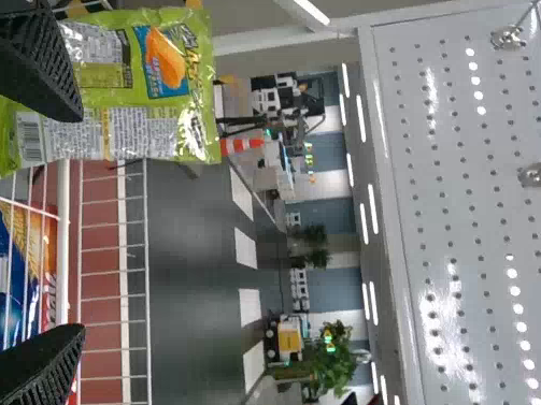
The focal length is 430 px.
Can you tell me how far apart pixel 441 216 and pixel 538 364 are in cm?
15.4

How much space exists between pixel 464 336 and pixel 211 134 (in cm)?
33.0

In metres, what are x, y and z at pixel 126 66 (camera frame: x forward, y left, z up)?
(0.398, 0.136, 0.129)

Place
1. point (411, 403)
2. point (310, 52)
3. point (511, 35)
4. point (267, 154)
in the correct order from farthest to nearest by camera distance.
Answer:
point (267, 154)
point (310, 52)
point (511, 35)
point (411, 403)

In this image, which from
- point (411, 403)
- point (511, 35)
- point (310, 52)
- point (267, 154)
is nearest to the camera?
point (411, 403)

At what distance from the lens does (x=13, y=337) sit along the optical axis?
0.393 metres

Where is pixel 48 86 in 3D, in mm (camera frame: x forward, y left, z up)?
(124, 66, 35)

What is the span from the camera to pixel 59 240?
1.456 feet

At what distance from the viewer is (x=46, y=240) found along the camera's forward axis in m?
0.437

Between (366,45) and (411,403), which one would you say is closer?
(411,403)

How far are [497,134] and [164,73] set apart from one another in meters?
0.334

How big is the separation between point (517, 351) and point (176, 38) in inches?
17.44

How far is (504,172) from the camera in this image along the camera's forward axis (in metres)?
0.418

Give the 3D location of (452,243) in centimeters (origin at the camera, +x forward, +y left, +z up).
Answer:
(40.8, -17.2, -3.9)

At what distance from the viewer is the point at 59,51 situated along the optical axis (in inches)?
5.03

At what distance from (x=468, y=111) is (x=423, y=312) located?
20.5 cm

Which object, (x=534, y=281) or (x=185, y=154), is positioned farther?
(x=185, y=154)

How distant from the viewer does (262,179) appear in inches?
264.42

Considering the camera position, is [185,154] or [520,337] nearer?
[520,337]

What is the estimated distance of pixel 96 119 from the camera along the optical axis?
39.1cm

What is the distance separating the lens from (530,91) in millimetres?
432

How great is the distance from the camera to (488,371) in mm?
380

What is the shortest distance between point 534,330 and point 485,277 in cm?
6.0
